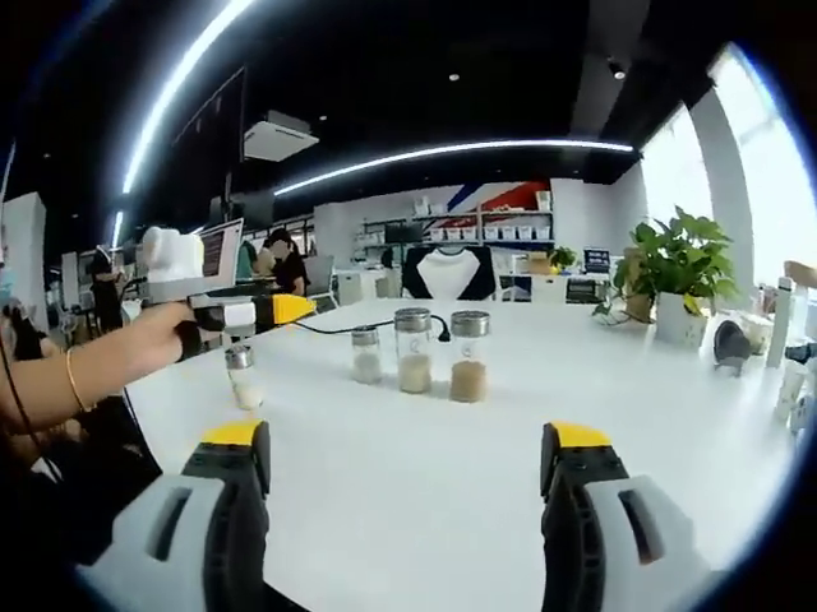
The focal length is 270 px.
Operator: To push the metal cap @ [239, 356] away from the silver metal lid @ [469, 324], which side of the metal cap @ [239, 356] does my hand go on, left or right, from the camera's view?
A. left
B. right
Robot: B. right
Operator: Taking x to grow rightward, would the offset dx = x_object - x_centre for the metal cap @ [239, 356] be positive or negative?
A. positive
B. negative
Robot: B. negative
